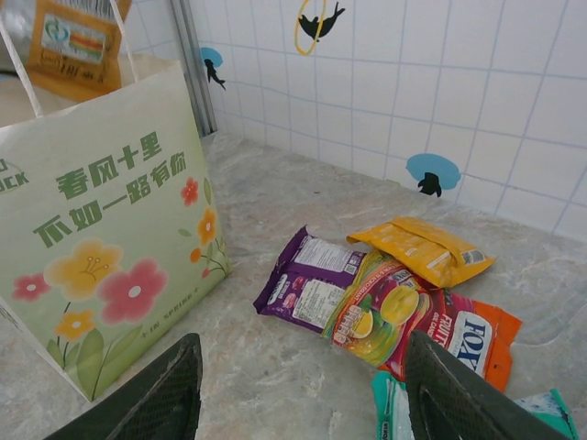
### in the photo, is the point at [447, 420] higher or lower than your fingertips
lower

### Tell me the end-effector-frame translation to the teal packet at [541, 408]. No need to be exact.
187 mm to the right, 180 mm down, 117 mm forward

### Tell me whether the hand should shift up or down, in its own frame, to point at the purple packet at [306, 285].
down

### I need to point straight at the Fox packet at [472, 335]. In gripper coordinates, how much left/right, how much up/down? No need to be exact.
167 mm to the right, 179 mm down

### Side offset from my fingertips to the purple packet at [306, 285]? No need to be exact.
6 mm to the right

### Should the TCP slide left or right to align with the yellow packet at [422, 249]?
right

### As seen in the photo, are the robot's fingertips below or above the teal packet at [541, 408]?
above

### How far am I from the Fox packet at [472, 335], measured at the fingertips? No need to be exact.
around 313 mm

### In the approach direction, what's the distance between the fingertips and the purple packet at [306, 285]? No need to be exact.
around 262 mm

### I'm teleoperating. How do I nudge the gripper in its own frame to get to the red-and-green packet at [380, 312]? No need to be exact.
77 mm to the right, 162 mm down, 207 mm forward

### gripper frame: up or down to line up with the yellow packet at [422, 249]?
down

